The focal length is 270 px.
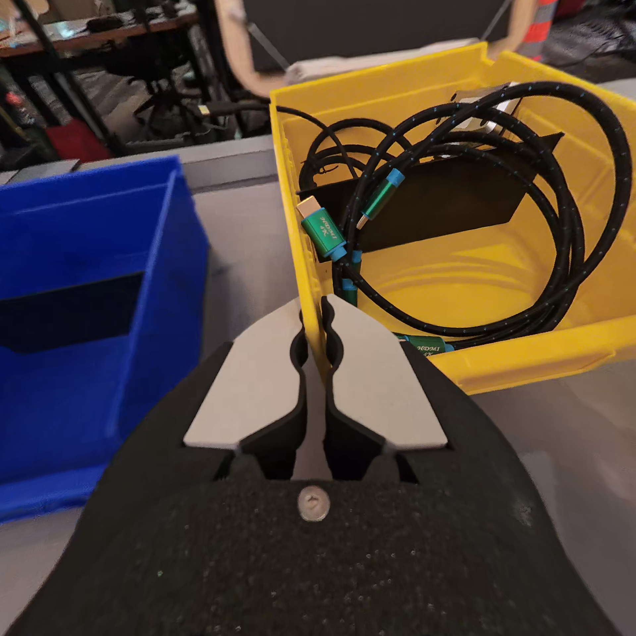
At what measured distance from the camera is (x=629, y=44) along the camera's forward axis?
90.79 inches

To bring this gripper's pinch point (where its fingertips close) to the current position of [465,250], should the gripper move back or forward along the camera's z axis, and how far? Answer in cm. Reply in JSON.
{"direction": "forward", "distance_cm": 9.8}

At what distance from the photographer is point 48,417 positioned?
9.17 inches

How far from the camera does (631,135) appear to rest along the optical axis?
156mm

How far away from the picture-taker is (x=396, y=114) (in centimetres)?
27.7

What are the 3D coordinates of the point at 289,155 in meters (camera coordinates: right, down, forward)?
(-0.025, -0.143, 0.236)

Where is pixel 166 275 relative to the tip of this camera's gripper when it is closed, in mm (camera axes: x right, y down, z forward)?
(-113, -23, 59)

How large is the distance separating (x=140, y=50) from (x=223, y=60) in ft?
2.627

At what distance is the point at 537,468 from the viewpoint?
0.181 metres

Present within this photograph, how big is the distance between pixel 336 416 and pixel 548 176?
22.2 cm

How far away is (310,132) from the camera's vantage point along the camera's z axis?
272 millimetres

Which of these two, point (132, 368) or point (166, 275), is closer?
point (132, 368)

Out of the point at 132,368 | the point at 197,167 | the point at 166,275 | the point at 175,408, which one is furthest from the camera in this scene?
the point at 197,167

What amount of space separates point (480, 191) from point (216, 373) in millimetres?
245

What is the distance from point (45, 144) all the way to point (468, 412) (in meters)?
1.497

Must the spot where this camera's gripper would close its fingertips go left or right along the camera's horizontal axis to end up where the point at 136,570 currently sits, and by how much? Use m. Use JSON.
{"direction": "left", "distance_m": 0.027}

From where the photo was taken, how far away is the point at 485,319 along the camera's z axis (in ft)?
0.679

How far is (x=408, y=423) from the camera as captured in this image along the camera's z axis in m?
0.067

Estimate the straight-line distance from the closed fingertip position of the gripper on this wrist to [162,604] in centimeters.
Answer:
11.8

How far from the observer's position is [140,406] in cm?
14.6

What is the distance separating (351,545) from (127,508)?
43 mm

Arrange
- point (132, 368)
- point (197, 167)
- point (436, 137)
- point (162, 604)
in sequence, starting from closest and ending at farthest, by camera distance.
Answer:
1. point (162, 604)
2. point (132, 368)
3. point (436, 137)
4. point (197, 167)

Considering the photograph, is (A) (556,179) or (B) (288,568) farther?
(A) (556,179)

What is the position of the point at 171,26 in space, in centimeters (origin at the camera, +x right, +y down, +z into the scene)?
(-80.8, -160.5, 147.0)

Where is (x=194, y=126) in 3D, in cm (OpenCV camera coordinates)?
(-105.6, -163.6, 227.7)

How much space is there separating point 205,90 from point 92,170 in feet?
7.765
